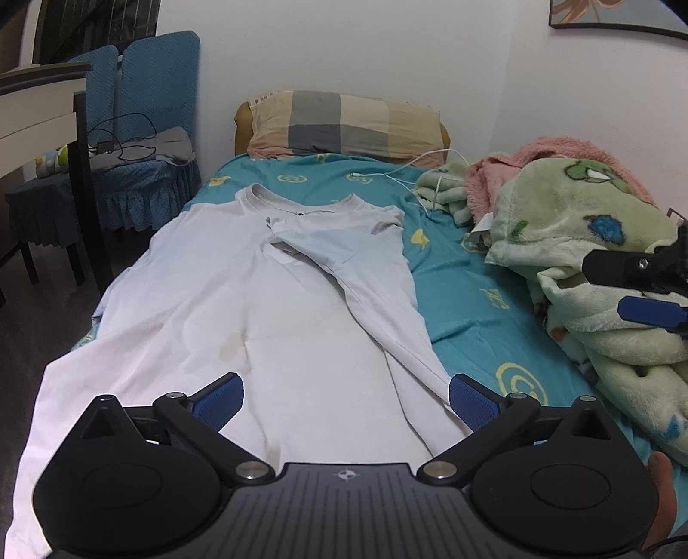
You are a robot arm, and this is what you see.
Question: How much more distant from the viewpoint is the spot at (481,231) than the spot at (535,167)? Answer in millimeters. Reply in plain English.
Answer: Just about 119mm.

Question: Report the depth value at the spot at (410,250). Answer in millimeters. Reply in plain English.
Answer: Roughly 513mm.

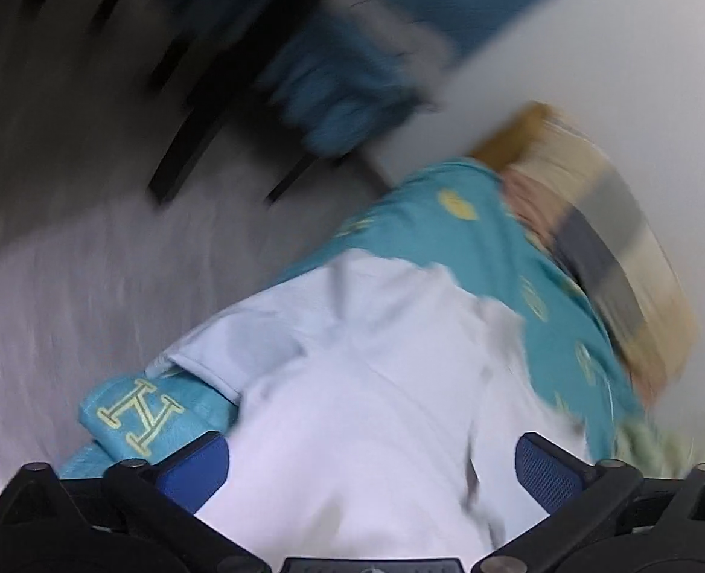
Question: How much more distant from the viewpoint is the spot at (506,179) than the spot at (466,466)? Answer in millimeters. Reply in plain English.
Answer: Just about 534mm.

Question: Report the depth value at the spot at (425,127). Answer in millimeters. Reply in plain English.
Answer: Roughly 1200mm.

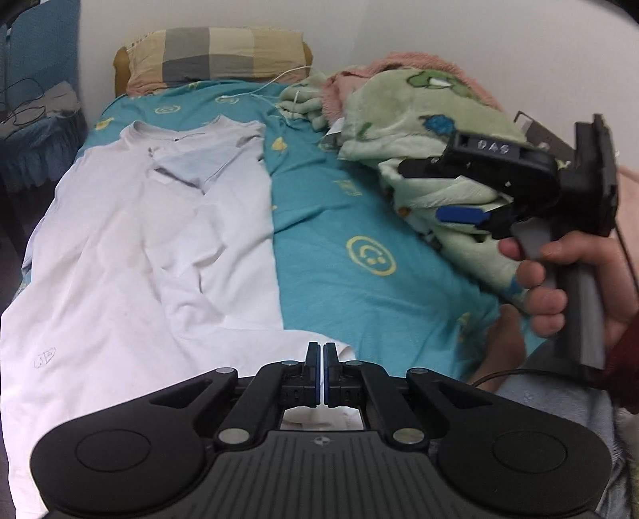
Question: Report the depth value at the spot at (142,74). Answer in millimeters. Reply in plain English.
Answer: Roughly 700mm.

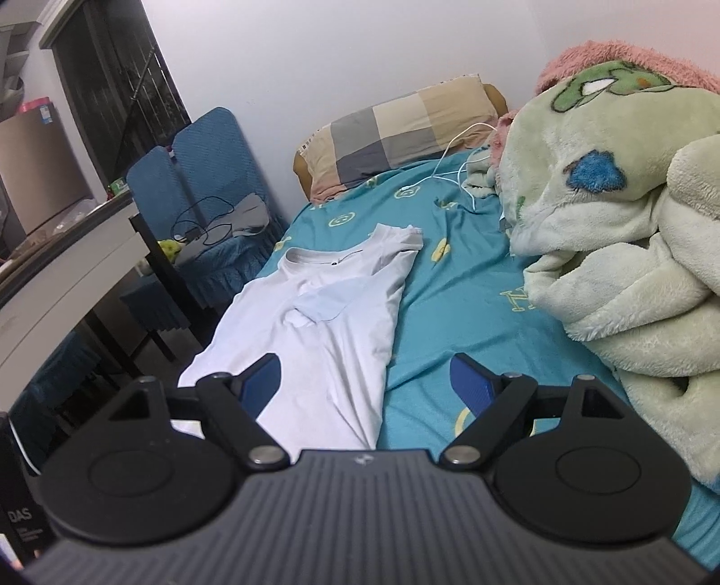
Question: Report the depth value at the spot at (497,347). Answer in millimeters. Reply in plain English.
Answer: Roughly 349mm.

